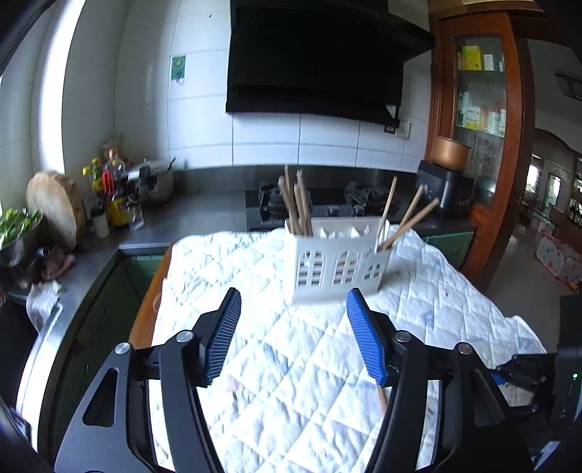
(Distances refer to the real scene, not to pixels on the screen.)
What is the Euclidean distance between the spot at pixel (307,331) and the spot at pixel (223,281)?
About 21cm.
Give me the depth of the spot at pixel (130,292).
About 61cm.
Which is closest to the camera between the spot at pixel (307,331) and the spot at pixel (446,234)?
The spot at pixel (307,331).
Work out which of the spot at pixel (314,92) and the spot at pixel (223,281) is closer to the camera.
The spot at pixel (223,281).
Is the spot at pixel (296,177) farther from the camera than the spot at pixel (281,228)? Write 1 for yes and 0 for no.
1
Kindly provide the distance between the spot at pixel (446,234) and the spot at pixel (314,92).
About 89cm.
